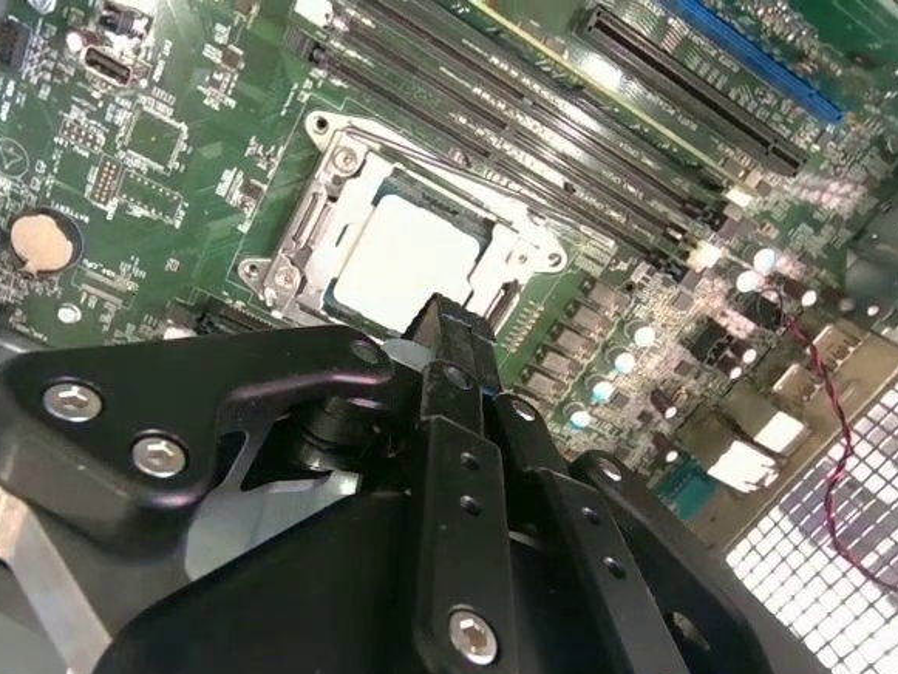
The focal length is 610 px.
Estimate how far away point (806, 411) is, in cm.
23.7
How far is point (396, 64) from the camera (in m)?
0.193
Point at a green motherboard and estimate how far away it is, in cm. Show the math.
Location: (674, 142)
Edges: (3, 236), (853, 236)
Apparent size = 853 - 3 = 850 px
Physical size: about 31.0 cm
Distance from the camera = focal length * physical size / apparent size = 610 * 31.0 / 850 = 22.2 cm
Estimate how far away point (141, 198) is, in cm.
21.0
